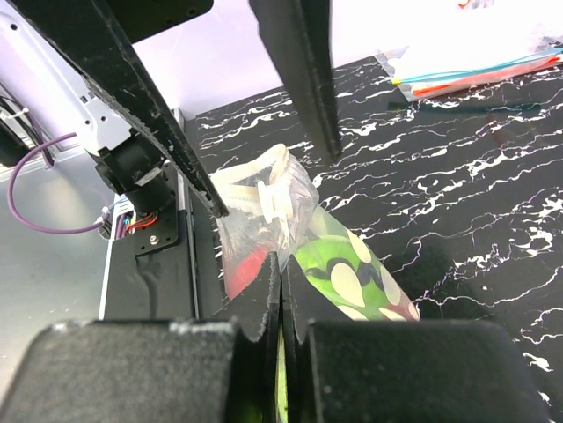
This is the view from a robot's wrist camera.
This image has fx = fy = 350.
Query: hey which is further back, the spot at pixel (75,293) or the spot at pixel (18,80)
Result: the spot at pixel (18,80)
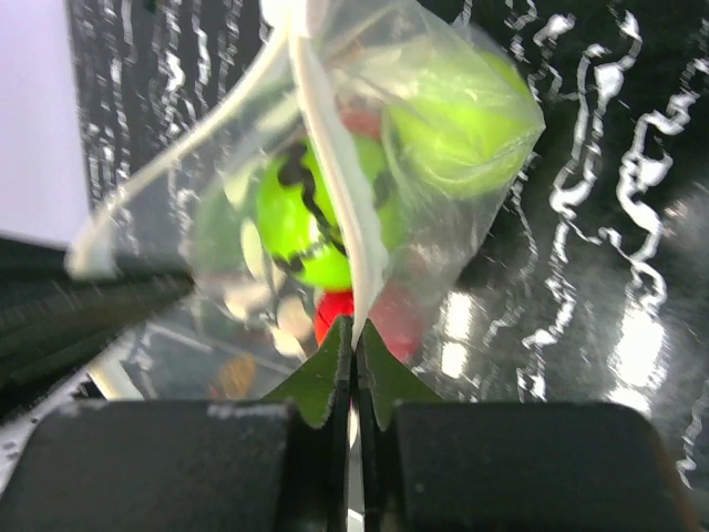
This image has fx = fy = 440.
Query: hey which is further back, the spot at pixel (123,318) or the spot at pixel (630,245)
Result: the spot at pixel (630,245)
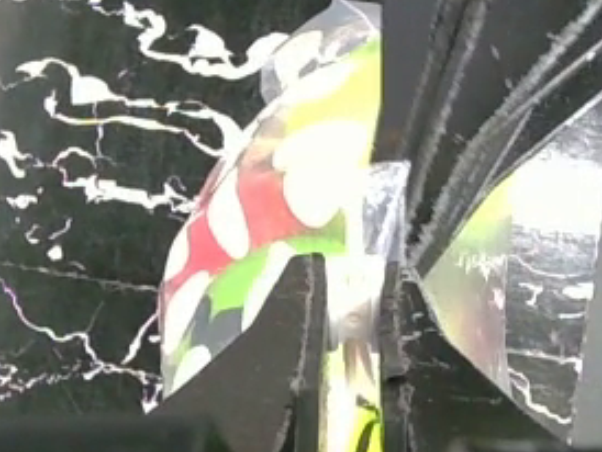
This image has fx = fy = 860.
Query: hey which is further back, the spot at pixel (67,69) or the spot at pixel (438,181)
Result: the spot at pixel (67,69)
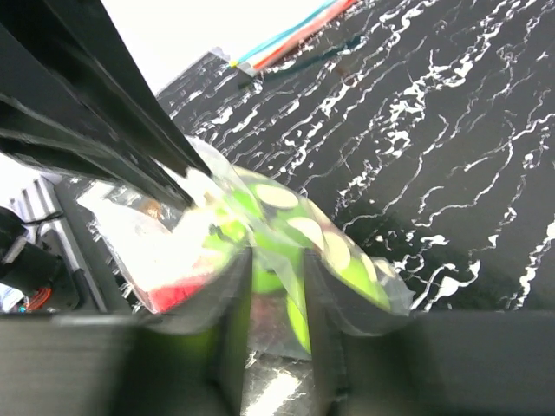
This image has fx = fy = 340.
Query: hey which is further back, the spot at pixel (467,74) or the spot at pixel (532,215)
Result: the spot at pixel (467,74)
